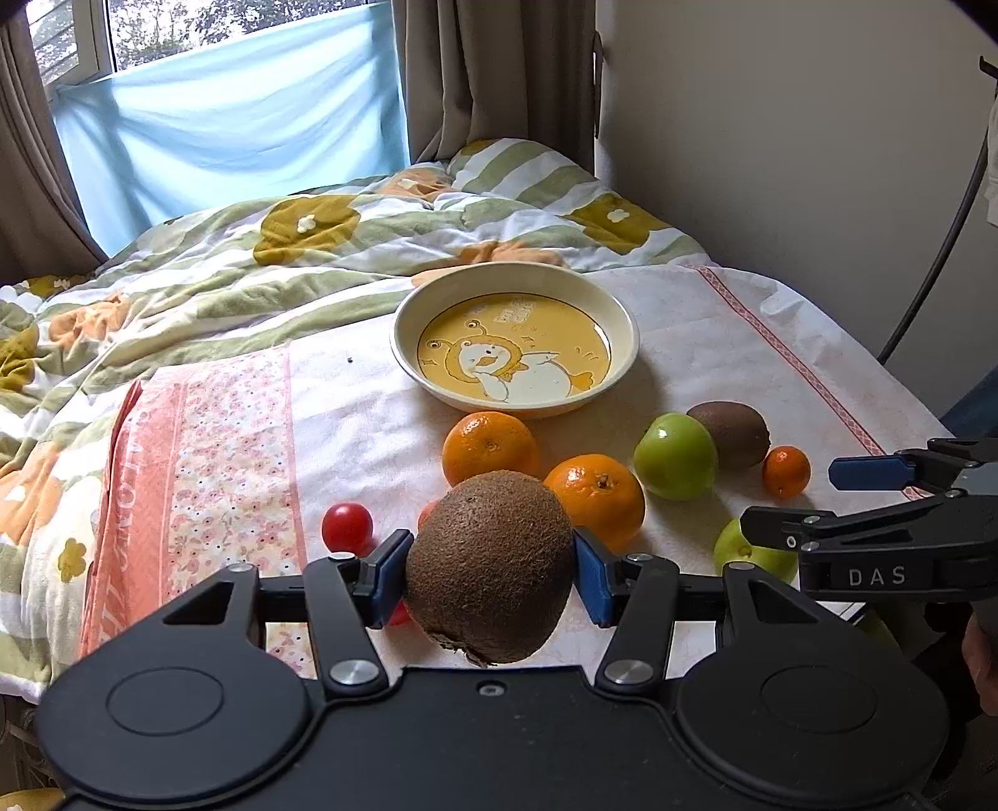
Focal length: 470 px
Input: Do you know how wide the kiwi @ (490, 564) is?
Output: roughly 4.8 cm
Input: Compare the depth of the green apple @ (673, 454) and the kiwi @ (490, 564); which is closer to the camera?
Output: The kiwi.
